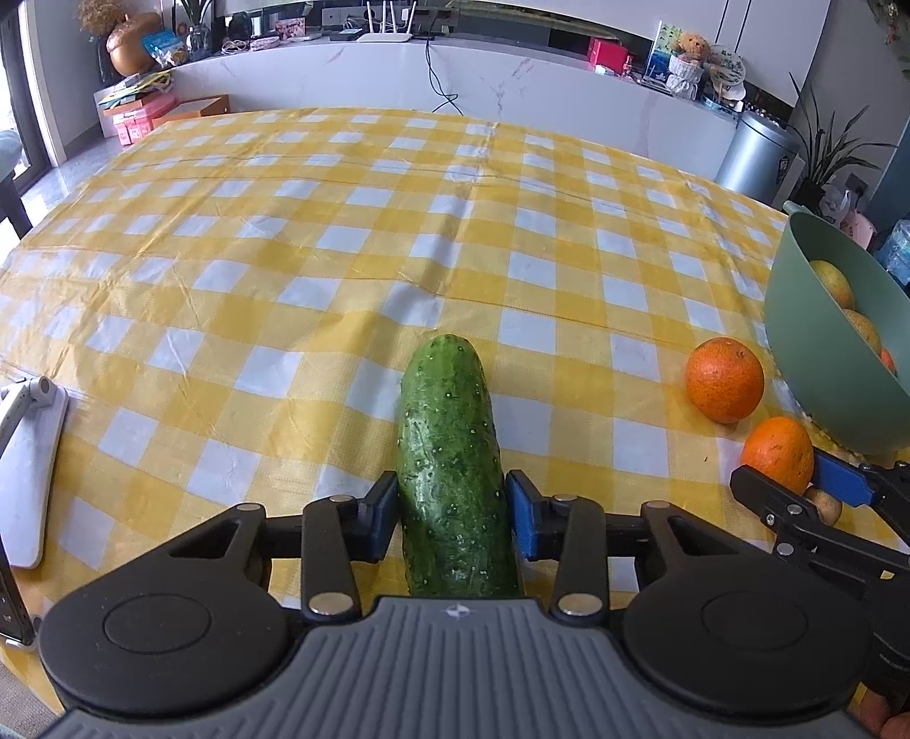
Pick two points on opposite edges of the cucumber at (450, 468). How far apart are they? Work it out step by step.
Actual size ≈ 3.4 cm
Opposite edges: (398, 476), (500, 462)
Apparent size = √((500 - 398)² + (476 - 462)²) = 103 px
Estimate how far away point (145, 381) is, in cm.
18.5
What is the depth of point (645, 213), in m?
0.33
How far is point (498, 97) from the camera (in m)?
1.33
